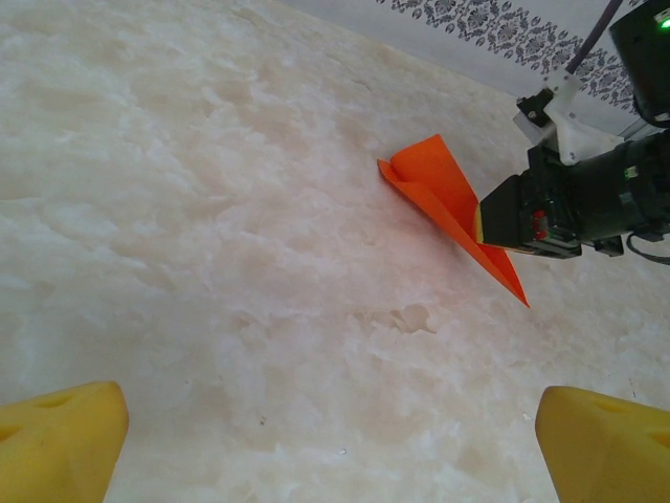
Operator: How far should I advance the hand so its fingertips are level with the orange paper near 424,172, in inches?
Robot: 13.4 in
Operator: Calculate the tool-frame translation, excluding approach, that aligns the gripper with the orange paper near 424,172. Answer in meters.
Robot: right: 0.094 m, down: 0.035 m
